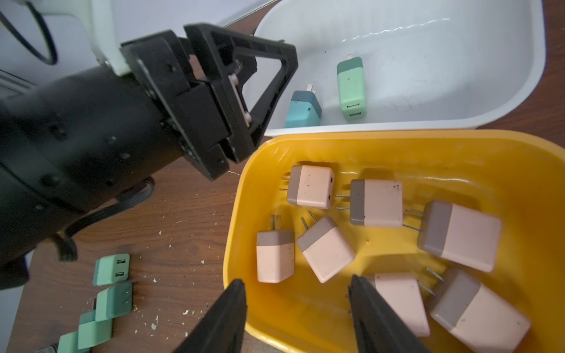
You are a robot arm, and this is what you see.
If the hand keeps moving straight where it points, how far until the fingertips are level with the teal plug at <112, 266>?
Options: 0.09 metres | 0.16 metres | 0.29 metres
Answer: 0.16 metres
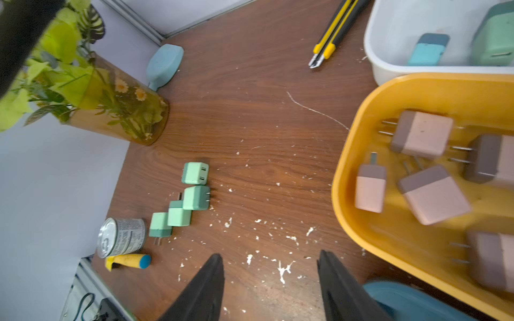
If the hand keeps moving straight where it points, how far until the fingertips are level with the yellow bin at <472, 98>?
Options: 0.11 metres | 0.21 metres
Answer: 0.11 metres
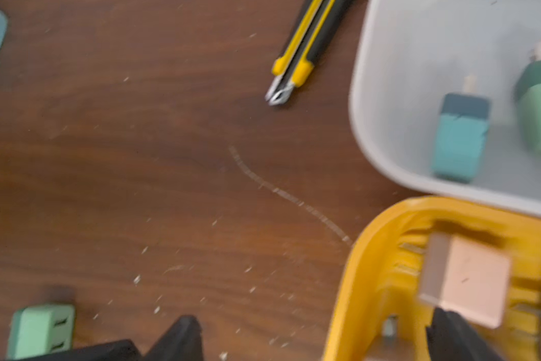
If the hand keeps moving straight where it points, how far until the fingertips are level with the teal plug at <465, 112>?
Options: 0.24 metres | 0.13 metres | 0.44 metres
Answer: 0.13 metres
